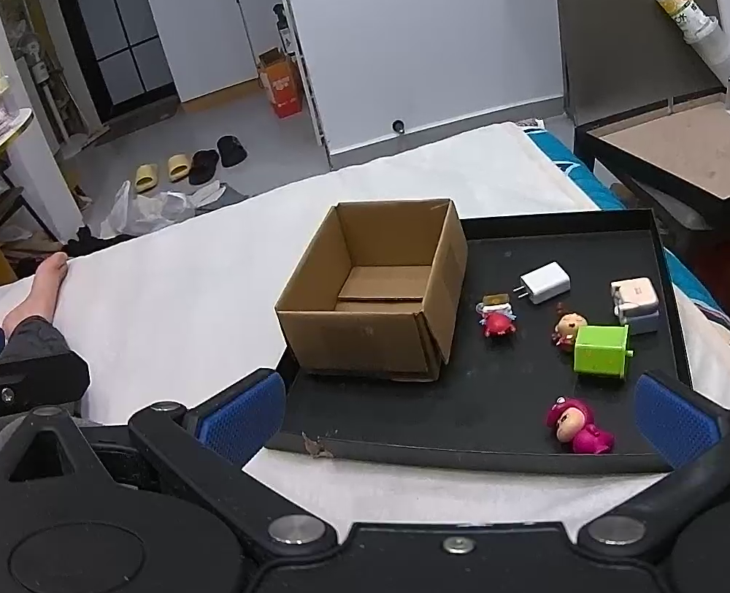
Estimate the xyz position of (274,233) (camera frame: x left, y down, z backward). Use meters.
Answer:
(0.147, -0.100, -0.874)

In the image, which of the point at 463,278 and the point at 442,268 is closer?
the point at 442,268

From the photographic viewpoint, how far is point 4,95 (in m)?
1.151

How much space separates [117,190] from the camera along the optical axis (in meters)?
2.418

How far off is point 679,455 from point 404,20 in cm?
185.6

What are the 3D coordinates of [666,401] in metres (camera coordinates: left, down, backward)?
(-0.063, 0.024, -0.101)

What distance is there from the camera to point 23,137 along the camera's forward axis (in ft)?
5.706

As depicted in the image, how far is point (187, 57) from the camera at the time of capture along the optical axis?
2.772 m

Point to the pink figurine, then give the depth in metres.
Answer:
(579, 425), 0.437 metres

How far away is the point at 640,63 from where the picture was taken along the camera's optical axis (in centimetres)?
93.2

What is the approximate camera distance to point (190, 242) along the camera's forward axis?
922 mm

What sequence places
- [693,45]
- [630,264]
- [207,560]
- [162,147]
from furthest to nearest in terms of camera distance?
[162,147]
[693,45]
[630,264]
[207,560]

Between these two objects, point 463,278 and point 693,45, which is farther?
point 693,45

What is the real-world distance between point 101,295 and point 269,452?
1.672ft

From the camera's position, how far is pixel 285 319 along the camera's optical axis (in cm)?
54.4

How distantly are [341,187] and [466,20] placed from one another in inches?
45.08

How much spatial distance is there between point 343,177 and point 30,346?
612 millimetres

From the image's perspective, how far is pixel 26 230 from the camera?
1843 millimetres
